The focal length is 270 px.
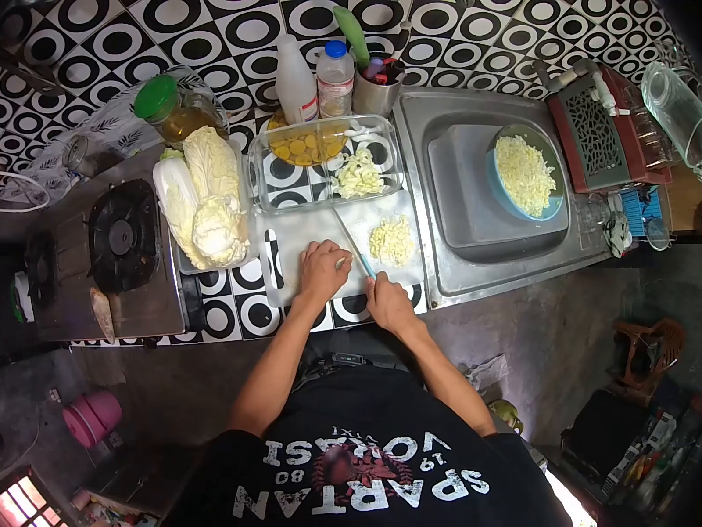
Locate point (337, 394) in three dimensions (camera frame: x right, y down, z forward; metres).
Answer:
(-0.019, 0.205, 0.389)

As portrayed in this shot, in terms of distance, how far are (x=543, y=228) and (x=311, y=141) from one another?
589mm

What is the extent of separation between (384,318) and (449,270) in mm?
206

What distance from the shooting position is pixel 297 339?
15.91 inches

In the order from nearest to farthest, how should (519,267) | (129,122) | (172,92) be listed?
(172,92), (129,122), (519,267)

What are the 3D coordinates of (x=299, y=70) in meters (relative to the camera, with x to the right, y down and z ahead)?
(-0.076, -0.306, 0.342)

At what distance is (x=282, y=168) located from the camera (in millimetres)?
526

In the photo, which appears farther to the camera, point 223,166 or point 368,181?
point 368,181

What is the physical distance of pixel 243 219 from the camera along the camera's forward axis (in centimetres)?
40.9

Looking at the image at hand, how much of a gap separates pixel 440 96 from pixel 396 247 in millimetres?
397

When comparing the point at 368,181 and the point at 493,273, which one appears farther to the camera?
the point at 493,273

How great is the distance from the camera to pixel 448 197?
59.5cm

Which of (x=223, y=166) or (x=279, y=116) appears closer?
(x=223, y=166)

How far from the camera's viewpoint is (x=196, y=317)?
50.3 centimetres

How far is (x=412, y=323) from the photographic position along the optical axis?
0.422 m

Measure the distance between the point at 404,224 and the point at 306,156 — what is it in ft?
0.805

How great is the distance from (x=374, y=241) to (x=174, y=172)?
0.391m

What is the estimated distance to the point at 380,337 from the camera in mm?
551

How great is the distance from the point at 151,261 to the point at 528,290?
180.2 cm

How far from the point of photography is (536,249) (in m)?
0.630

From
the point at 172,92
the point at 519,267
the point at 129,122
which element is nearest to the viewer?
the point at 172,92

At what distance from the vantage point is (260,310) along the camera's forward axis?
21.20 inches

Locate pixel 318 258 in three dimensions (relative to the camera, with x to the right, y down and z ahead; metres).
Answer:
(-0.057, -0.009, 0.472)
